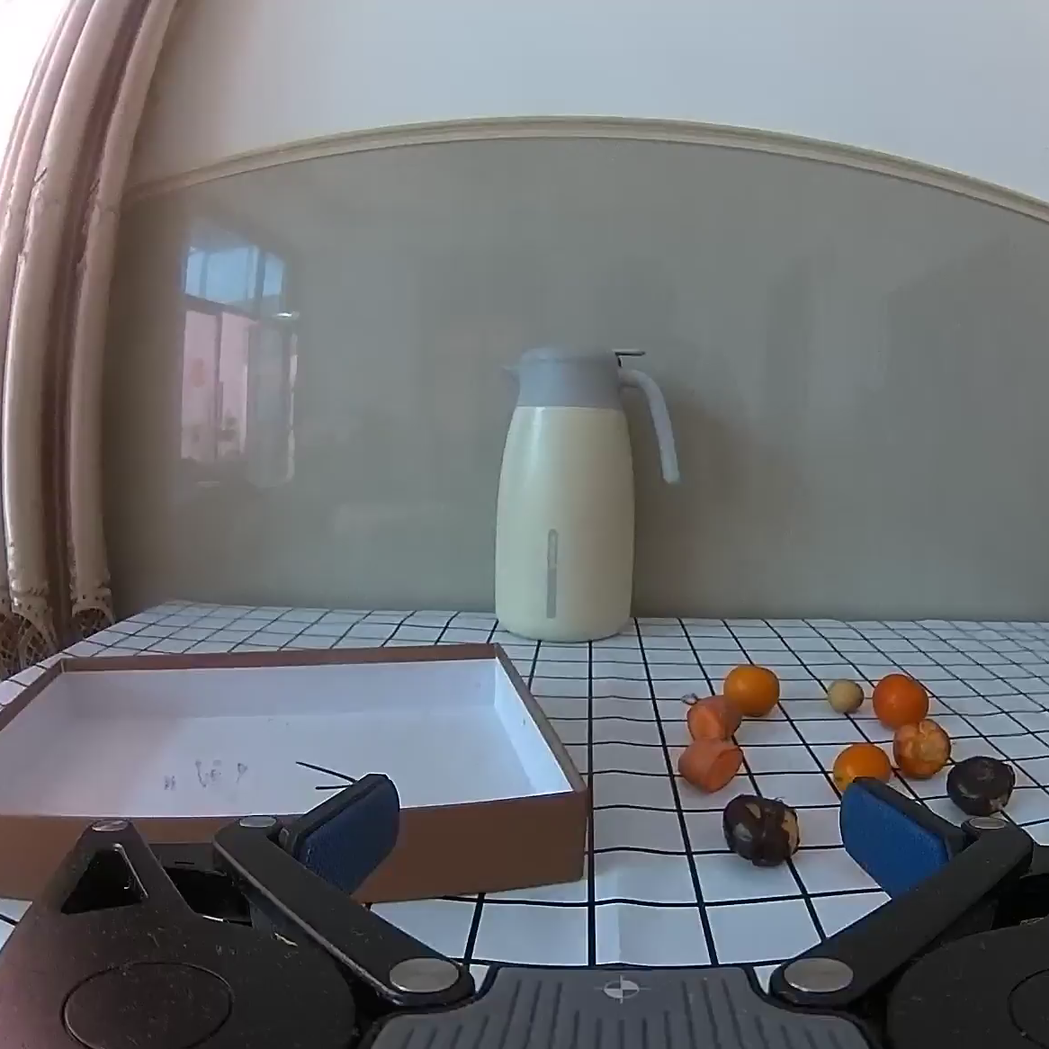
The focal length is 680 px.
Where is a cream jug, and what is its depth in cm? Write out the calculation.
Pixel: (565, 503)
Edges: (580, 642), (595, 351)
Span in the image = √((595 - 580)² + (642 - 351)²) = 291 px
Physical span ≈ 27.0 cm
Depth = focal length · physical span / span in the image = 680 · 27.0 / 291 = 63.1 cm
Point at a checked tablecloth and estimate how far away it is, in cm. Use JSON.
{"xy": [803, 908], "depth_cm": 26.8}
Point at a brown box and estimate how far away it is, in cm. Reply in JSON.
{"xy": [465, 850], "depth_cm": 26.3}
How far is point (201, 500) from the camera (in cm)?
68.9
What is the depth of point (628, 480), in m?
0.633
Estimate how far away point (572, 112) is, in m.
0.613
